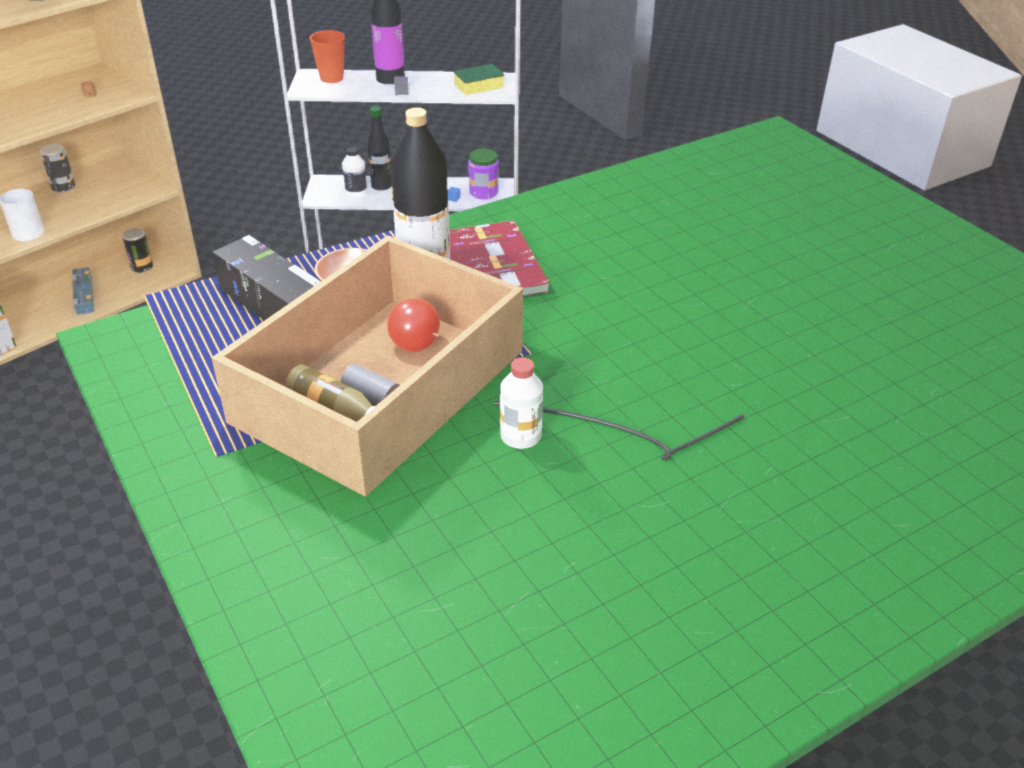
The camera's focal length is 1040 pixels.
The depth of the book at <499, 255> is 1.80 metres.
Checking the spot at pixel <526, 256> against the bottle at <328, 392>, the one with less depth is the bottle at <328, 392>.
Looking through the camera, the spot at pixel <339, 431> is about 1.33 metres away.
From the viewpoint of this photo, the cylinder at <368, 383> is 1.50 metres away.
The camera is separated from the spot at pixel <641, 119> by 3.81 metres.
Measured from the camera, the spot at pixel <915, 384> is 1.58 metres away.
